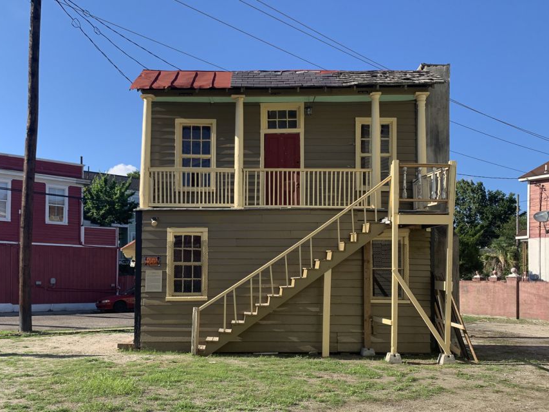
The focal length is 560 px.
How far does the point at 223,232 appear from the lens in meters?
12.7

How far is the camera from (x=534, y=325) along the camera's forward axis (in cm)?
2056

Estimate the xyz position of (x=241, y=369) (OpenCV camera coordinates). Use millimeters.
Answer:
(-589, 2872, 9881)

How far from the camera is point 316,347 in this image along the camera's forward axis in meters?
12.4

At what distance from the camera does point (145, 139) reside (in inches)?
509

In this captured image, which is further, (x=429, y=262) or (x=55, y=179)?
(x=55, y=179)

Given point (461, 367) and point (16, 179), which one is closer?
point (461, 367)

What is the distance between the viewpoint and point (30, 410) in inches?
279

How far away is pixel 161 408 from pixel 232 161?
7.15m

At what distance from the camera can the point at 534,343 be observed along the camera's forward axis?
14941 mm

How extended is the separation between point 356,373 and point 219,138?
646 centimetres

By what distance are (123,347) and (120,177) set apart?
40307 millimetres

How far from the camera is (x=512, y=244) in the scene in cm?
4419

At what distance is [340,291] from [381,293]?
1040 mm

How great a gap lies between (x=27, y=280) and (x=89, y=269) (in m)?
12.6

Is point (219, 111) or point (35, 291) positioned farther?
point (35, 291)

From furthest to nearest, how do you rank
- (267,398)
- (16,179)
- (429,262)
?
(16,179), (429,262), (267,398)

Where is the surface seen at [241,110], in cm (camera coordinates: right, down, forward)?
(-76, -216, 1270)

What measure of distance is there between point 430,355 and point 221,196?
19.4 ft

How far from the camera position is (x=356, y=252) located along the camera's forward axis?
41.5 feet

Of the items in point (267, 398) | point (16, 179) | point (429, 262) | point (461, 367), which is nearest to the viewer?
point (267, 398)

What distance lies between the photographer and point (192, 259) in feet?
41.9

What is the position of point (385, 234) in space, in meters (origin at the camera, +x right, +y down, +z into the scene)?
(2.53, 0.63, 12.70)
